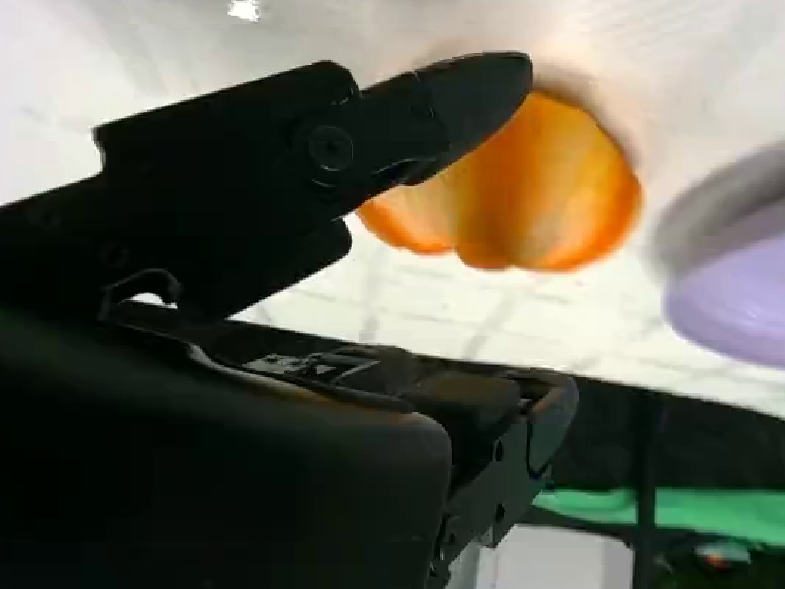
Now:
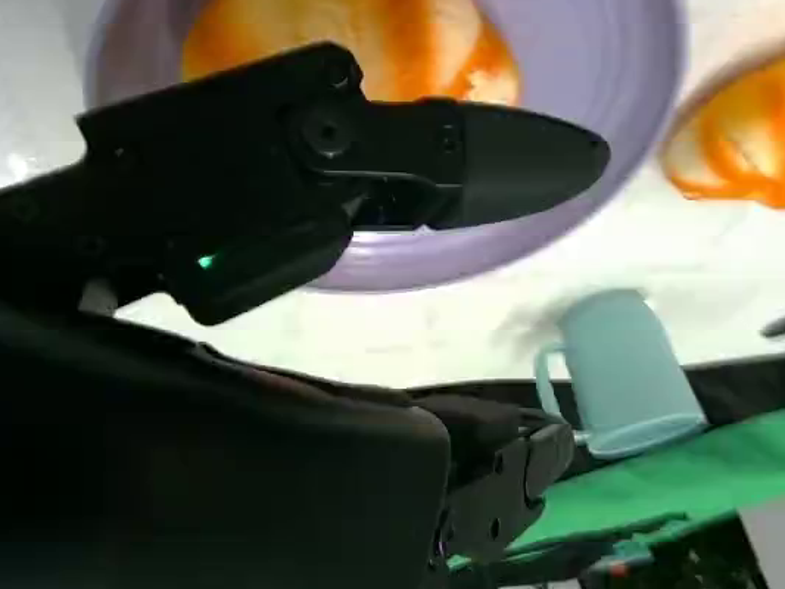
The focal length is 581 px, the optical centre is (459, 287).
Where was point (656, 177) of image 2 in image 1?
out of view
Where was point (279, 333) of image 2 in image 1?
[611, 337]
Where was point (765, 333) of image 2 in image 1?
out of view
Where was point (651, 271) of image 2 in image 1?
out of view
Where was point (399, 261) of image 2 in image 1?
out of view
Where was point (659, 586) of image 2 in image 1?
[714, 572]
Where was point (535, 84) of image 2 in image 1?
out of view
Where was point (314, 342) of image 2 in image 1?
[629, 348]
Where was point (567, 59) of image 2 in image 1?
out of view
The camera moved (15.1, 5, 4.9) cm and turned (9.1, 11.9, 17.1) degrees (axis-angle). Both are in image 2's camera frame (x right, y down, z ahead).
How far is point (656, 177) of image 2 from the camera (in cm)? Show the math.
Same point in image 1: out of view, so can't triangulate
Depth by eye: about 29.9 cm
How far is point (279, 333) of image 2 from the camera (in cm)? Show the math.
Same point in image 1: (611, 337)
Lens distortion: small
Without the rotation = (611, 337) rotated by (-9.1, -11.9, -17.1) degrees = (512, 398)
Disparity in x = 512 - 279 = 233 px
Pixels from centre = 512 - 459 = 53 px
Depth = (focal length * move right - pixels from centre * move ahead) / disparity = (581 * 15.1 - 53 * 4.9) / 233 = (8773.1 - 259.7) / 233 = 8513.4 / 233 = 36.5 cm
